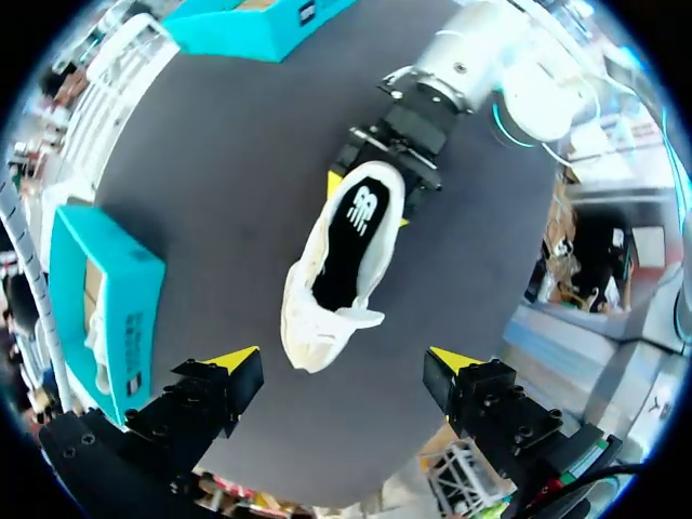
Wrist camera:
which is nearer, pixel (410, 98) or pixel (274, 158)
pixel (410, 98)

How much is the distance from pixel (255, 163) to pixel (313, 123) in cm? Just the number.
10.9

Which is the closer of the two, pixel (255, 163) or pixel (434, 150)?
pixel (434, 150)

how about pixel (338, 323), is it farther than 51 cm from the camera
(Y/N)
N

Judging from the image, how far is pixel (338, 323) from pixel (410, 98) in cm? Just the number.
26.7

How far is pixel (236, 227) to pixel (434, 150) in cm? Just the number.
29.0

